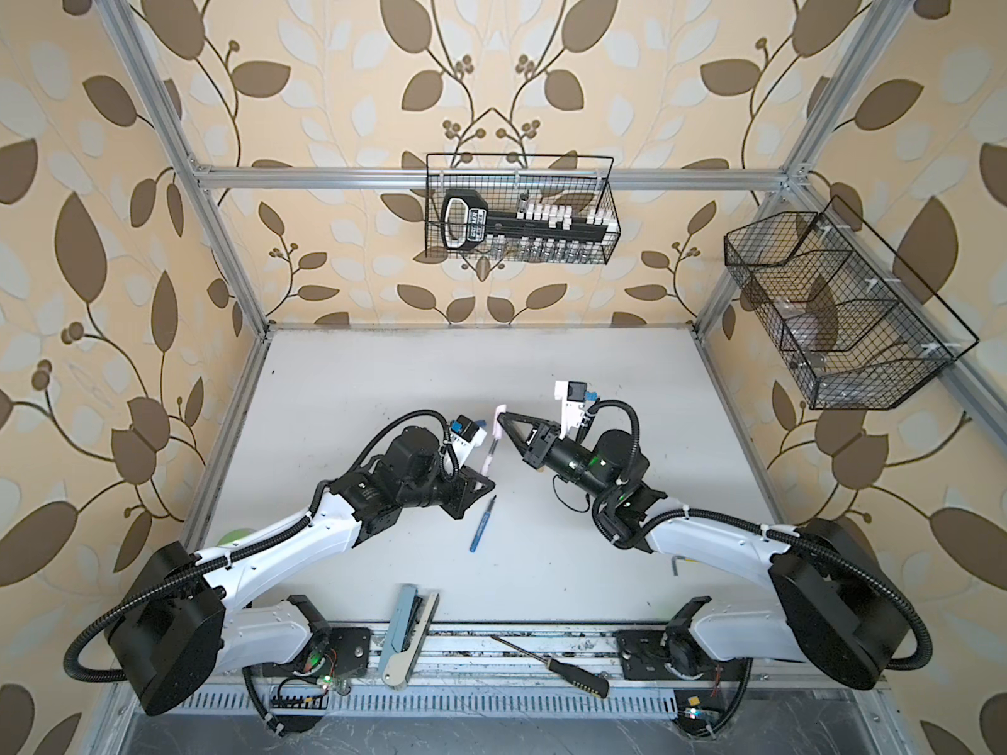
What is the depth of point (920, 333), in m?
0.645
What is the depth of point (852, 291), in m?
0.756
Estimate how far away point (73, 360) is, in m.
0.666
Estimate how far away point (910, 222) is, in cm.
69.6
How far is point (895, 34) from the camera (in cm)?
72.9
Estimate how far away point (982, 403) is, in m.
0.570
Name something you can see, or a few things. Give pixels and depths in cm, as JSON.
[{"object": "black socket tool set", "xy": [466, 221], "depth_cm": 84.8}, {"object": "black handled screwdriver", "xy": [590, 683], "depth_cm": 70.5}]
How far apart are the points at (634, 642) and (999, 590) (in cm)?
45.8
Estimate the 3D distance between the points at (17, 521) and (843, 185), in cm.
136.6
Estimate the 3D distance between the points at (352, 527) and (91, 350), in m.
0.495
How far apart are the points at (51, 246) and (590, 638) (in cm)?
100.3
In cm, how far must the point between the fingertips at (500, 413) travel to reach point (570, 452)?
12.9
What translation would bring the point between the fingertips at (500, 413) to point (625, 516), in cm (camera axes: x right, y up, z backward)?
15.9, -13.0, 12.5
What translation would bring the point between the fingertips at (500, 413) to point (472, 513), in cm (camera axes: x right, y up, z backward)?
-3.9, -20.8, -14.3
